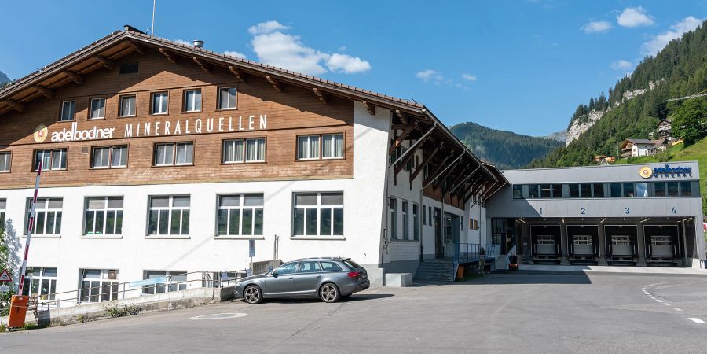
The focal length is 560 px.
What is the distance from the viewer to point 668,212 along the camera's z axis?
5094 cm

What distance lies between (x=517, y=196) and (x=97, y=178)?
40703mm

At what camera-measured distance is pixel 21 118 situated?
30.3 metres

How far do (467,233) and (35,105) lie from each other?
30.1 meters

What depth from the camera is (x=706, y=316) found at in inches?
532

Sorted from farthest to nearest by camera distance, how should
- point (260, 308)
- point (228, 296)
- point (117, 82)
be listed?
point (117, 82), point (228, 296), point (260, 308)

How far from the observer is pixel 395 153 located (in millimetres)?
26109

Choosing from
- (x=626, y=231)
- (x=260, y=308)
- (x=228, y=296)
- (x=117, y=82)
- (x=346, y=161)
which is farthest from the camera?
(x=626, y=231)

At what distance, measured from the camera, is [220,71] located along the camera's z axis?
1061 inches

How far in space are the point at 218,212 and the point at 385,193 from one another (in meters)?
7.97

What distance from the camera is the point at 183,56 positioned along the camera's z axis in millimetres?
27078

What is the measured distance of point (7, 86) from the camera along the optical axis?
2855cm

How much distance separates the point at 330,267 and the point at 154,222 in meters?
12.5

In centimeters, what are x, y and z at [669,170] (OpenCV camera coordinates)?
(2871, -61, 5103)

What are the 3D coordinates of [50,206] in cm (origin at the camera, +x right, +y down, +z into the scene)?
(-1567, 152, 2908)

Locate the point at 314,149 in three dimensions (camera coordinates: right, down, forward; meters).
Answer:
(-1.73, -1.20, 24.97)

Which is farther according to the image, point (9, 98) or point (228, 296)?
point (9, 98)

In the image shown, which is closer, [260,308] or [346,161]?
[260,308]

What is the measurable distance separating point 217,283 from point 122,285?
5408 millimetres

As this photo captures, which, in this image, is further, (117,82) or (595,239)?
(595,239)

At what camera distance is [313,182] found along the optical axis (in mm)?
24609

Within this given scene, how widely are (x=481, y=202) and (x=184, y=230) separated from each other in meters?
31.0

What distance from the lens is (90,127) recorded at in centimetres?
2875
